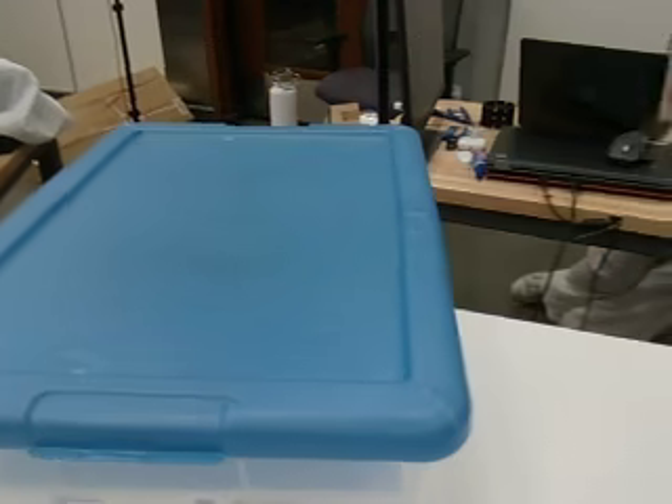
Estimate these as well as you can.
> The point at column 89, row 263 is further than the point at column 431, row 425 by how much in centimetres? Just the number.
12.7
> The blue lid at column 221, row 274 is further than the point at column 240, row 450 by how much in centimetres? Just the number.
12.1
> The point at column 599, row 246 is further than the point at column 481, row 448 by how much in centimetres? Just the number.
61.3
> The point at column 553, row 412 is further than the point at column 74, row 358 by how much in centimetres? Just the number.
24.5
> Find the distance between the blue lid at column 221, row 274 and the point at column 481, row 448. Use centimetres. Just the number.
27.3
